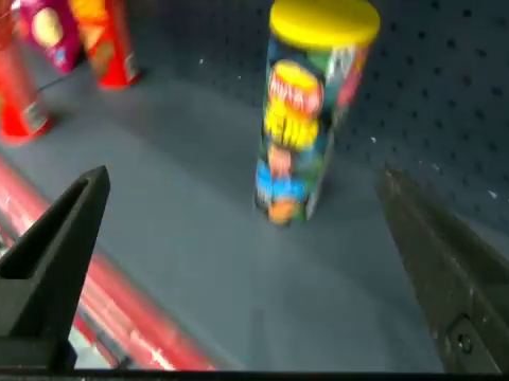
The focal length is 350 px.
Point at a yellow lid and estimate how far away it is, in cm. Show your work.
Pixel: (317, 24)
Endpoints: (270, 24), (379, 24)
Size in pixels = 379 - 270 = 109 px
Real size ≈ 6.8 cm
Distance from the camera = focal length × real size / size in pixels = 350 × 6.8 / 109 = 21.8 cm
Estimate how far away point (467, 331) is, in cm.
7.7
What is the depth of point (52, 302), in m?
0.081
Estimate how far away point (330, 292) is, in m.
0.320
